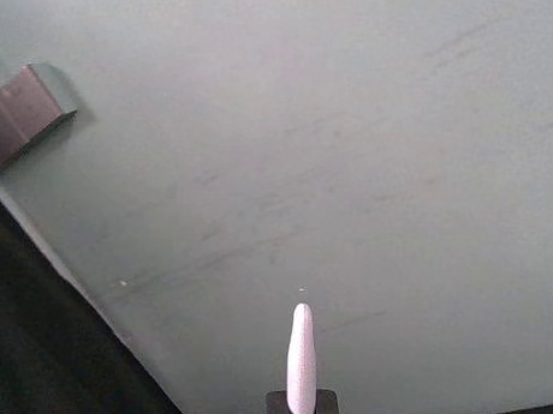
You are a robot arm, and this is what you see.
> What distance is the point at 120,246 from the camera at? No need to be exact.
0.87 m
> Give the depth of the point at 132,241 relative to the camera. No need to be exact.
0.85 m
> Is the point at 315,223 or is the point at 149,257 the farther one from the camera?
the point at 149,257
> How far away from the viewer does the point at 176,214 sit? No need to be exact.
0.80 m
> Any idea how far the point at 55,120 is from the point at 132,241? No need to be exact.
0.24 m
